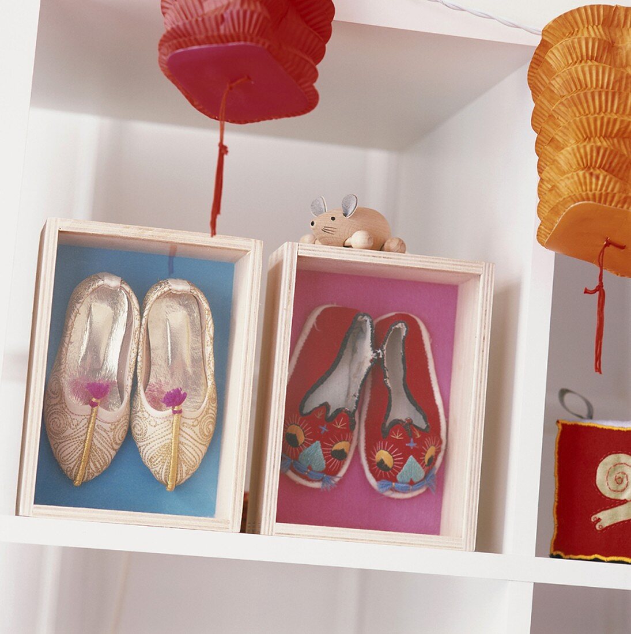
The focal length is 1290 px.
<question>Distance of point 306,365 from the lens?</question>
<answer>111.0 cm</answer>
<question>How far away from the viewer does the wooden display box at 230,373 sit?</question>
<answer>110.2 cm</answer>
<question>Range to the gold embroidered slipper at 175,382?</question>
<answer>108.7 cm</answer>
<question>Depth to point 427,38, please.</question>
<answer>111.0 cm</answer>
